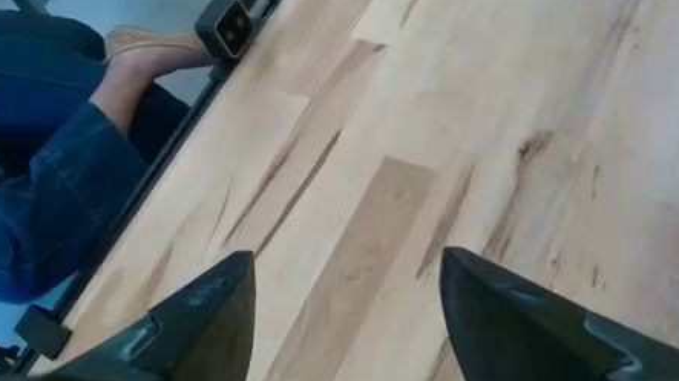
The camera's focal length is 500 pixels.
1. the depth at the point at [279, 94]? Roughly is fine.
45 centimeters.
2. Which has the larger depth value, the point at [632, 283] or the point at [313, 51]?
The point at [313, 51].
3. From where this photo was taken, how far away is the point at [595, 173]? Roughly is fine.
34 centimeters.
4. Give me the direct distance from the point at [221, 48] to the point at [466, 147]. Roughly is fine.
24 centimeters.
